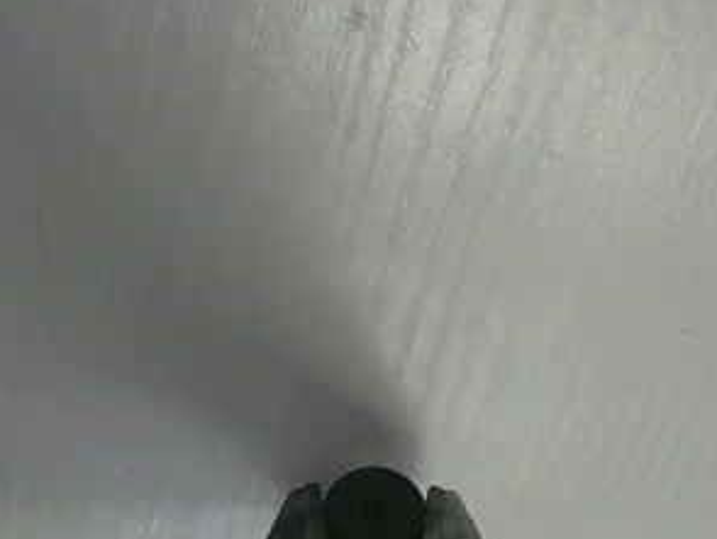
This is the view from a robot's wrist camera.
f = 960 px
I want to know how far the surface at (525, 25) is from the camera. Use centimeters.
Looks like 12.8 cm.
What's the 3D distance the surface at (591, 459) to the surface at (525, 25), in centimeters?
They're about 7.2 cm apart.
Camera-to-surface at (274, 425) range, in centimeters?
Looks like 14.4 cm.
Is the surface at (591, 459) nearer to the camera than the surface at (432, 98), or the other way round?
Pretty sure it's the surface at (432, 98).
Along the viewing direction, how far away is the surface at (608, 474), in centimeters?
Close to 16.0 cm.
